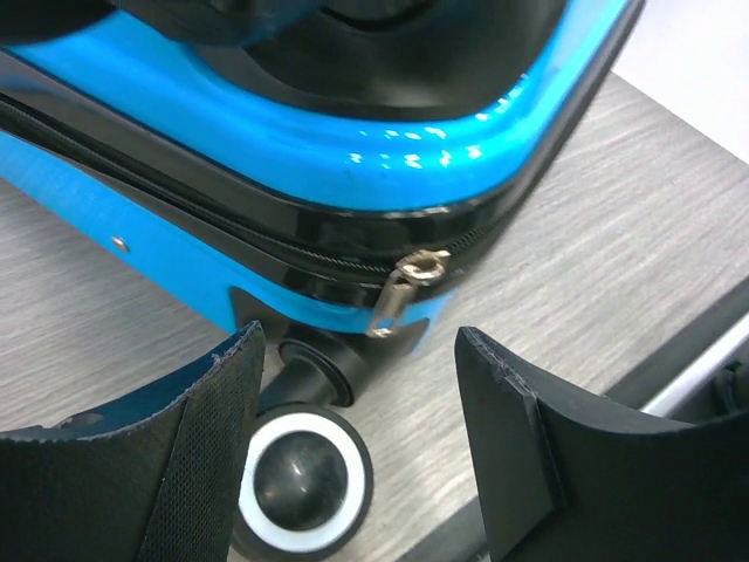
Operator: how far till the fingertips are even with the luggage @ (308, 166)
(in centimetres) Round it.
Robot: 1 centimetre
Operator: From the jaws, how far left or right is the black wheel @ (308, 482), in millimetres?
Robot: 21 millimetres left
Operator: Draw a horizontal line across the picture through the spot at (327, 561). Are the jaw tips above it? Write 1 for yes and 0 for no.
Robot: 1
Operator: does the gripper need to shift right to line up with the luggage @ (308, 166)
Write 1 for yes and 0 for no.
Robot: 0
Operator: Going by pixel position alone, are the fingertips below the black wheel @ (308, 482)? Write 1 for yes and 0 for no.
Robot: 0
